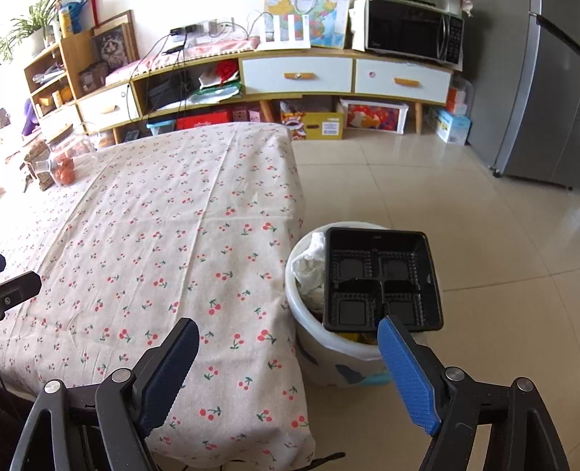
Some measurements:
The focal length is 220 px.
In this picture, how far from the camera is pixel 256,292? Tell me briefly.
26.3 centimetres, roughly.
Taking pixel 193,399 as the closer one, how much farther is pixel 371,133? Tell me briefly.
95.3 centimetres farther.
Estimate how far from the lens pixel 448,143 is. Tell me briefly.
108.5 centimetres from the camera.
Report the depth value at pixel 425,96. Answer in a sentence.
It's roughly 92.6 centimetres from the lens.
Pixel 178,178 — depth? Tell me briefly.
40.6 centimetres, roughly.
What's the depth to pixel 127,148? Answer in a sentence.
It's about 51.5 centimetres away.
